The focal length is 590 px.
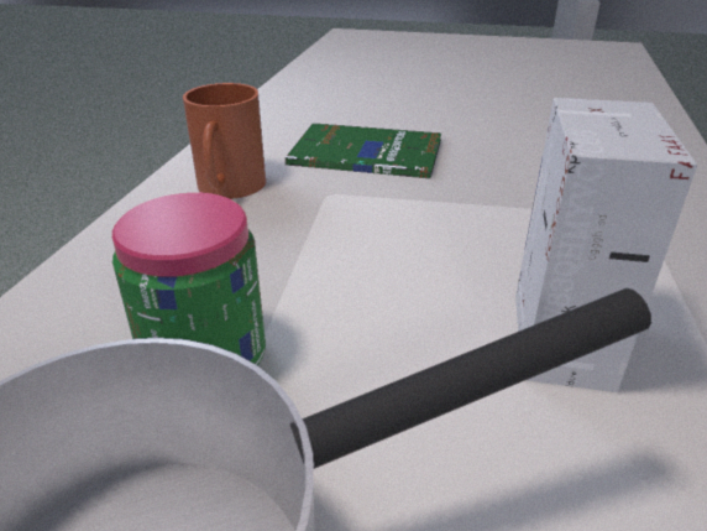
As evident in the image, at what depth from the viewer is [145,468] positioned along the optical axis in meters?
0.339

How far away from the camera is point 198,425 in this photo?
32.4 cm

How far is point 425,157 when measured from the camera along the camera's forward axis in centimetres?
69.6

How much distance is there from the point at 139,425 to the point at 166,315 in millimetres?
64

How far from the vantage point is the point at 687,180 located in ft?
1.017

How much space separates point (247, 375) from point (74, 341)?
222 millimetres

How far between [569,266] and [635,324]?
81 mm

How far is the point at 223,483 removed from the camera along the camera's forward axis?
332 mm

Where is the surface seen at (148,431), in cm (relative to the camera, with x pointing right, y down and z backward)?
(-11.5, 9.3, -32.7)

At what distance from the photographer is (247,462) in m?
0.324

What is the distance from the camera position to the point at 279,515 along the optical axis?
31.6 centimetres

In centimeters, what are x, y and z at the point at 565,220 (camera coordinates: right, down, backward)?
(12.0, -2.5, -33.5)

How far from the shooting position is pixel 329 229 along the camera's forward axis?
57.5 centimetres

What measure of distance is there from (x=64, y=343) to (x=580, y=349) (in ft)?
1.184

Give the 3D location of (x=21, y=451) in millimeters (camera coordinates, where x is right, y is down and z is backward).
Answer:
(-165, 92, -289)

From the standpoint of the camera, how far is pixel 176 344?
0.294 meters
